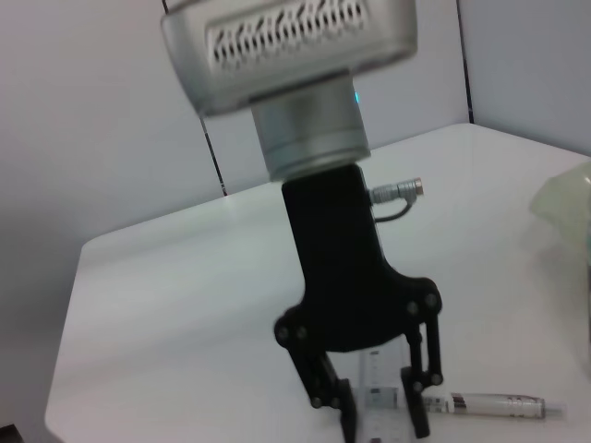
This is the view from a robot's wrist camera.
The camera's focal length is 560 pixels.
Not the pixel distance, the real one: how far is the point at (98, 398) from the point at (178, 361)?
[1] 0.040 metres [2] 0.065 metres
Answer: 2
Can you see whether the point at (19, 170) or the point at (98, 398) is farther from the camera?
[1] the point at (98, 398) [2] the point at (19, 170)
Answer: 2
Depth-wise, the point at (178, 361) or the point at (452, 82): which comes first?
[1] the point at (452, 82) [2] the point at (178, 361)
Answer: 2
How far from the camera would you say the point at (415, 424) is?
[1] 1.436 metres [2] 0.527 metres [3] 0.870 metres [4] 0.319 metres
Answer: 4
What's the range from the camera to the point at (176, 315)?
[1] 0.531 metres [2] 0.928 metres
Answer: 1
What depth would a depth sensor at the camera report for the point at (510, 51)?
[1] 0.417 metres [2] 0.236 metres [3] 0.736 metres [4] 1.300 metres
Answer: 3
How far is the point at (452, 82) from the point at (415, 424)?
[1] 3.239 metres [2] 0.651 metres [3] 1.112 metres [4] 1.898 metres
Answer: 2
Measure the straight-line distance from the point at (510, 51) to the point at (176, 315).
[1] 0.540 metres [2] 0.278 metres
Answer: 1
